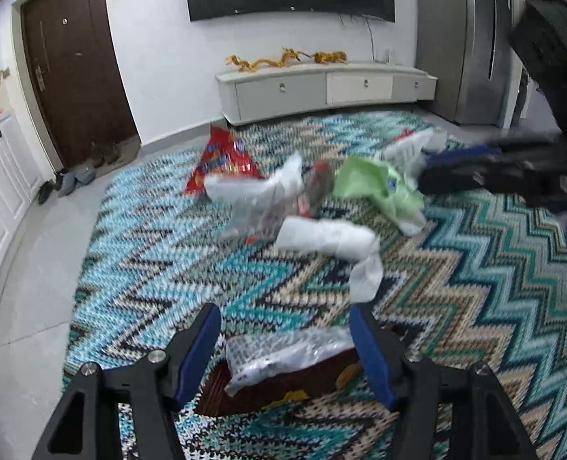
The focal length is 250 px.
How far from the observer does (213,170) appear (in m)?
0.263

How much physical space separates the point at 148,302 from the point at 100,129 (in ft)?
7.471

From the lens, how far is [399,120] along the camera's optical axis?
0.409 metres

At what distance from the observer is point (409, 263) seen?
180 millimetres

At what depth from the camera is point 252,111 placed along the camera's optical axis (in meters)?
1.348

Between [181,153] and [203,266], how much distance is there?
0.790ft

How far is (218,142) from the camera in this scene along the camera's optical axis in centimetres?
24.9

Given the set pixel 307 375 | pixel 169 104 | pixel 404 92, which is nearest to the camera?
pixel 307 375

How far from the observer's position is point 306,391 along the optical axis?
0.367 feet

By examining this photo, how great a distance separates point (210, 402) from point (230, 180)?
0.164 metres

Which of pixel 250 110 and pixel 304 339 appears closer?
pixel 304 339

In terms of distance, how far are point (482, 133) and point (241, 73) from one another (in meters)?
2.094

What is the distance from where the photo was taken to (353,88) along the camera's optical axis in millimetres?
1474

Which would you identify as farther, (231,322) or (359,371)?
(231,322)

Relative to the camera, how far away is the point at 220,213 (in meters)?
0.242

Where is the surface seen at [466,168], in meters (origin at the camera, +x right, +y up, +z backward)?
(0.098, 0.034, -0.104)

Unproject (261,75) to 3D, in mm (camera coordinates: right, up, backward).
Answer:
(-122, 875, -1211)

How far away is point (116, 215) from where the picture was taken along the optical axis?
25.7cm

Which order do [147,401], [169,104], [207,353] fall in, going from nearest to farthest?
1. [147,401]
2. [207,353]
3. [169,104]

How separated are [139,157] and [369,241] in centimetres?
179.6

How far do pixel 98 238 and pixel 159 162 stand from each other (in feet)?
0.537

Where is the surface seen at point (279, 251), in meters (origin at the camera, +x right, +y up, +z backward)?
(-0.003, -0.018, -0.200)

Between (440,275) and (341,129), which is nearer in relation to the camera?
(440,275)
